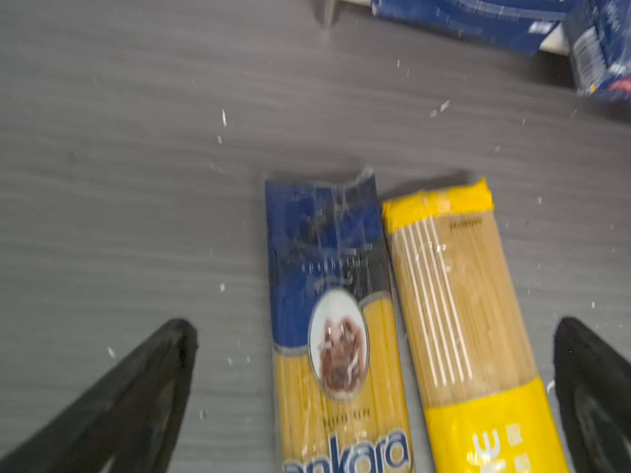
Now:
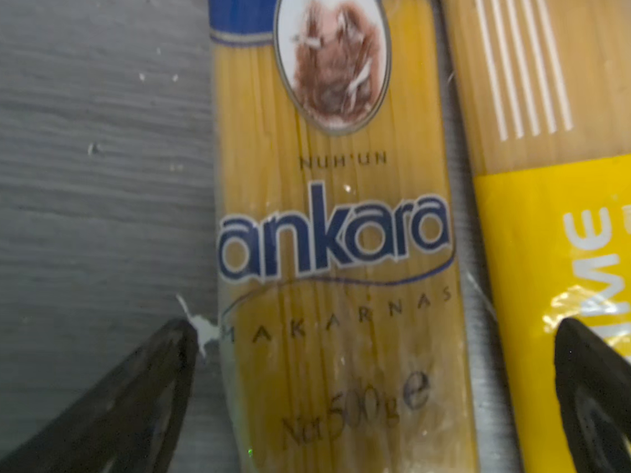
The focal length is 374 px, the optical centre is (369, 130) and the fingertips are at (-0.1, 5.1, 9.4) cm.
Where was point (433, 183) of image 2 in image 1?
[397, 421]
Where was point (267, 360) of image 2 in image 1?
out of view
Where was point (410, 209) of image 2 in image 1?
[384, 442]
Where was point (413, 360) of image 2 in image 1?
out of view
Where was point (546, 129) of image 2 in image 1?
[459, 378]
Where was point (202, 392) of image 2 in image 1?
out of view
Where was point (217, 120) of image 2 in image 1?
[279, 402]
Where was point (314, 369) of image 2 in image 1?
out of view
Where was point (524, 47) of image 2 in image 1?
[443, 325]
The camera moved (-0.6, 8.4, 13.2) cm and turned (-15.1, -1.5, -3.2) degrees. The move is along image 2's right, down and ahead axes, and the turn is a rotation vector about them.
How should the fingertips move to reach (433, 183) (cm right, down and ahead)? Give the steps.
Same point in image 1: (397, 421)
Lens distortion: small, but non-square pixels can throw off triangulation
Depth by eye: about 12.6 cm
Right of the camera = (x - centre x) * depth / focal length = (433 - 369) * 12.6 / 374 = 2.2 cm
Down from the camera = (y - centre y) * depth / focal length = (183 - 130) * 12.6 / 374 = 1.8 cm
From the fingertips = (right, down, depth) - fingertips = (2.2, 1.8, 12.6) - (-0.1, 5.1, 9.4) = (2.3, -3.3, 3.2) cm
Between the fingers? no
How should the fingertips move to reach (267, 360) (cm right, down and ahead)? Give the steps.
Same point in image 1: out of view, so can't triangulate
Depth by eye: about 10.1 cm
Right of the camera: about -2.8 cm
Down from the camera: about 5.9 cm
From the fingertips = (right, down, depth) - fingertips = (-2.8, 5.9, 10.1) - (-0.1, 5.1, 9.4) = (-2.7, 0.8, 0.7) cm
Between the fingers? maybe
